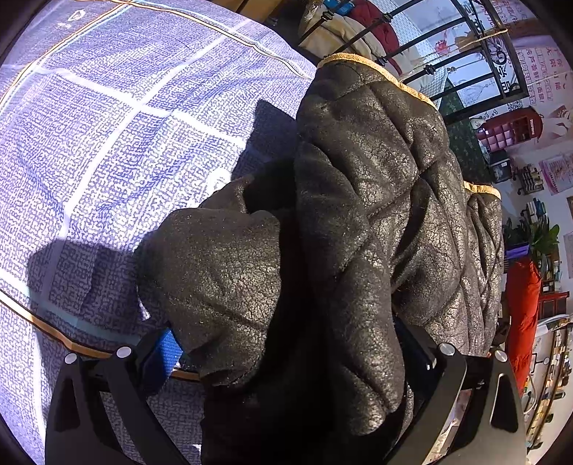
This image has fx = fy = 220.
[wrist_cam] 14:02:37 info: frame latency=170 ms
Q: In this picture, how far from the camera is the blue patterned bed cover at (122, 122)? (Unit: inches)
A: 4.7 in
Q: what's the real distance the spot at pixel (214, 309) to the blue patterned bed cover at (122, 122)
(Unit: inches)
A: 6.0 in
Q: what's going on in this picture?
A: a gripper with black fingers is up against a crumpled dark fabric item with yellowish edging, lying on a blue patterned cloth in a cluttered room.
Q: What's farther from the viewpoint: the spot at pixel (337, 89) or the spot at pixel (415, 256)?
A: The spot at pixel (337, 89)
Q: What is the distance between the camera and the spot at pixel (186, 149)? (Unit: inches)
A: 5.8 in
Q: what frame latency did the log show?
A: 170 ms
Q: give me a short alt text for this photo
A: gripper at crumpled dark fabric on blue cloth
